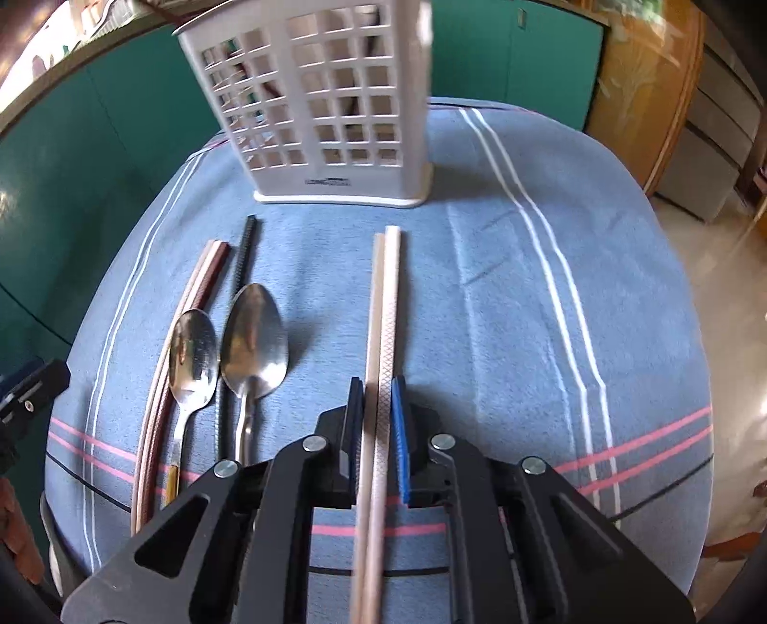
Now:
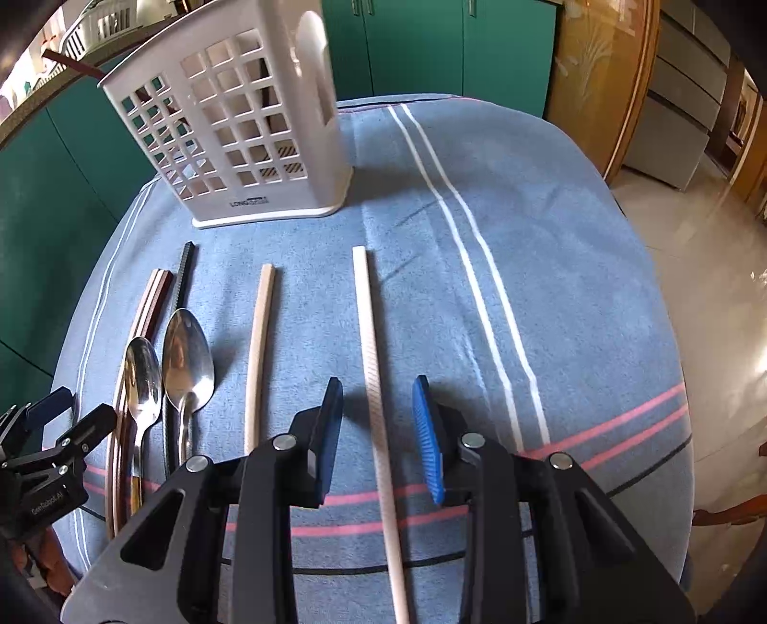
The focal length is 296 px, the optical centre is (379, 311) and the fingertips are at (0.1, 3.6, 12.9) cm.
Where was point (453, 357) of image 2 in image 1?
[537, 361]
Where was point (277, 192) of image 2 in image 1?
[362, 176]
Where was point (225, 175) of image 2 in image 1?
[308, 150]
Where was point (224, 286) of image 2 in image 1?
[297, 266]
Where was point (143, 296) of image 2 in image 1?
[195, 266]
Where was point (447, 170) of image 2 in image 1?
[522, 180]
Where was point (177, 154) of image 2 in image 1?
[256, 119]
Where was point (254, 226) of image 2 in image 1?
[329, 208]
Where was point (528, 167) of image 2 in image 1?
[593, 189]
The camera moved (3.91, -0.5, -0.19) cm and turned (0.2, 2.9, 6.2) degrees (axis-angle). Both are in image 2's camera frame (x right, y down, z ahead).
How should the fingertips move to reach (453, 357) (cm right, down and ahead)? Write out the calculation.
Match in image 1: (537, 361)
Lens distortion: too large to triangulate
Depth by eye ≈ 13.7 cm
Right of the camera = (x − centre x) × depth ÷ focal length = (453 − 379) × 13.7 ÷ 296 = 3.4 cm
Down from the camera = (y − centre y) × depth ÷ focal length = (357 − 311) × 13.7 ÷ 296 = 2.1 cm
Offset = (right, down, depth) − fingertips = (3.4, 2.1, 13.7) − (0.1, 3.6, 12.9) = (3.3, -1.5, 0.8) cm
Would closing now pinch that exact spot? maybe
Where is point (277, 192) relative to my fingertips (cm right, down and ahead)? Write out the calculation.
Match in image 1: (362, 176)
Lens distortion: too large to triangulate
Depth by eye ≈ 17.8 cm
Right of the camera ≈ -6.8 cm
Down from the camera ≈ -7.9 cm
Offset = (right, down, depth) − fingertips = (-6.8, -7.9, 17.8) − (0.1, 3.6, 12.9) = (-6.9, -11.5, 4.9) cm
Would closing now pinch that exact spot? no
